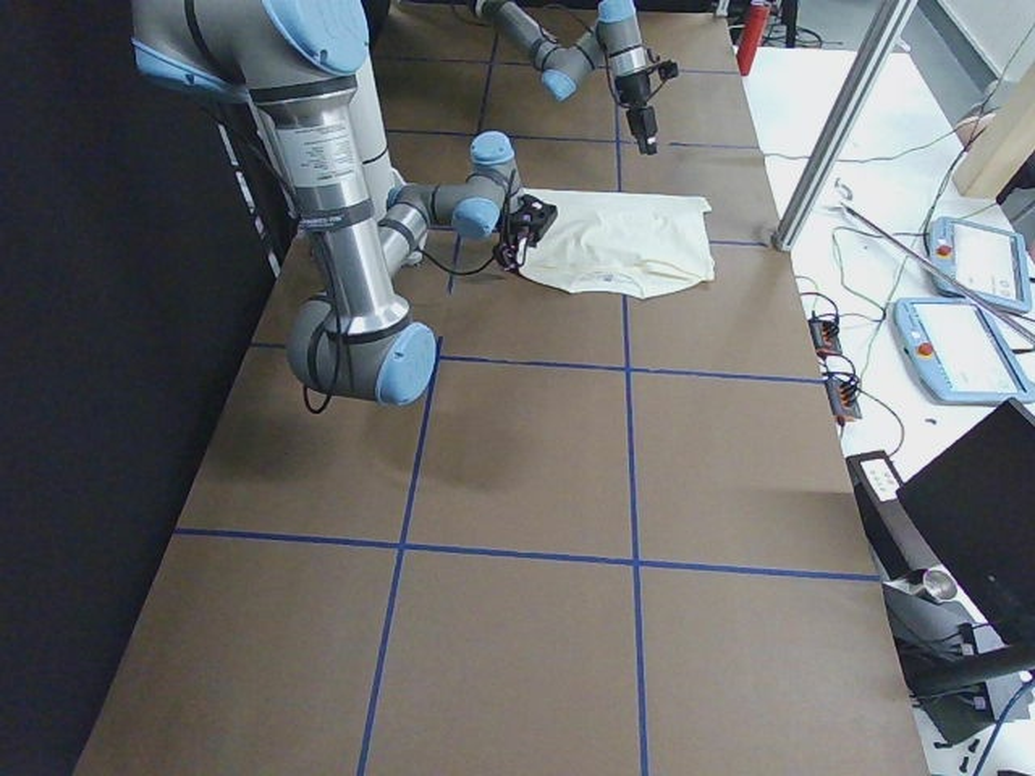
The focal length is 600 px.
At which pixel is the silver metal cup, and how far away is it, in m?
(938, 584), 1.062 m
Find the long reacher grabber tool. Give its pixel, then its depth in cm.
(992, 307), 142.8 cm
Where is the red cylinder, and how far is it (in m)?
(756, 25), 1.958 m
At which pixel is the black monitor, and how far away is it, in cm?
(975, 500), 86.1 cm
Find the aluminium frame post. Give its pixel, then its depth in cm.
(867, 70), 107.3 cm
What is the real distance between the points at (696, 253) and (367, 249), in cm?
91.3
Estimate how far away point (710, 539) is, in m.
1.030
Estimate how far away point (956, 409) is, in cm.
130.3
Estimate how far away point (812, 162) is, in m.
1.256
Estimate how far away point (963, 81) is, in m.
3.468
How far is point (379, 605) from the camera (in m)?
0.965
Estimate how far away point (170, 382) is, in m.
1.073
